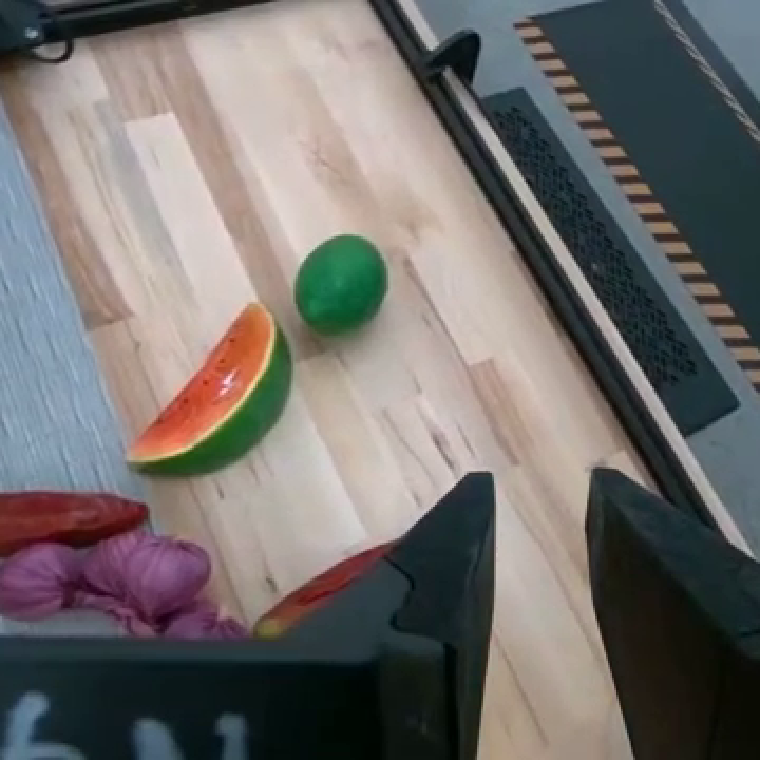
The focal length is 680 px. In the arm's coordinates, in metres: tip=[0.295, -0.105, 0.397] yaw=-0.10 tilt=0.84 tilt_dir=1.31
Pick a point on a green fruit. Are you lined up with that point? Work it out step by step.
Green fruit: at (345, 273)
Spot straight below the gripper: (389, 671)
Offset right in the picture ≈ -0.053 m
Offset up in the picture ≈ 0.271 m
Picture right, in the arm's axes = (cos(yaw), sin(yaw)) = (cos(-0.10), sin(-0.10)) = (0.995, -0.100)
Picture up, in the arm's axes = (-sin(yaw), cos(yaw)) = (0.100, 0.995)
Move = offset right · picture right + offset up · picture up = -0.053 · (0.995, -0.100) + 0.271 · (0.100, 0.995) = (-0.026, 0.275) m
New position = tip + move = (0.295, -0.105) + (-0.026, 0.275) = (0.269, 0.170) m
Length of the move = √((-0.026)² + 0.275²) = 0.276 m
Lined up (within 0.02 m)? 0.276 ≥ 0.02, so no
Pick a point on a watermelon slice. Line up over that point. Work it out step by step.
Watermelon slice: at (222, 412)
Spot straight below the gripper: (389, 671)
Offset right in the picture ≈ -0.128 m
Offset up in the picture ≈ 0.160 m
Picture right, in the arm's axes = (cos(yaw), sin(yaw)) = (cos(-0.10), sin(-0.10)) = (0.995, -0.100)
Picture up, in the arm's axes = (-sin(yaw), cos(yaw)) = (0.100, 0.995)
Move = offset right · picture right + offset up · picture up = -0.128 · (0.995, -0.100) + 0.160 · (0.100, 0.995) = (-0.111, 0.172) m
New position = tip + move = (0.295, -0.105) + (-0.111, 0.172) = (0.184, 0.067) m
Length of the move = √((-0.111)² + 0.172²) = 0.205 m
Lined up before moving (within 0.02 m)? 0.205 ≥ 0.02, so no
